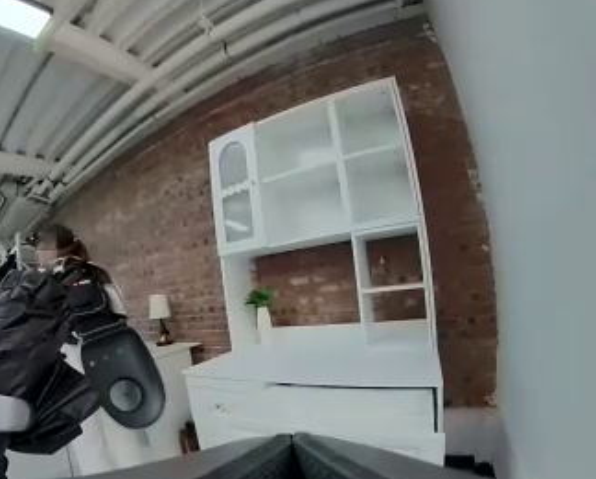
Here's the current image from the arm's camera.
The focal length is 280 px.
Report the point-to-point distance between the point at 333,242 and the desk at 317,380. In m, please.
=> 0.77
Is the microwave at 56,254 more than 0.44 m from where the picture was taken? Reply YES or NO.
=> not in this picture
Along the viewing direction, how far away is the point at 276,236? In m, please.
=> 1.41
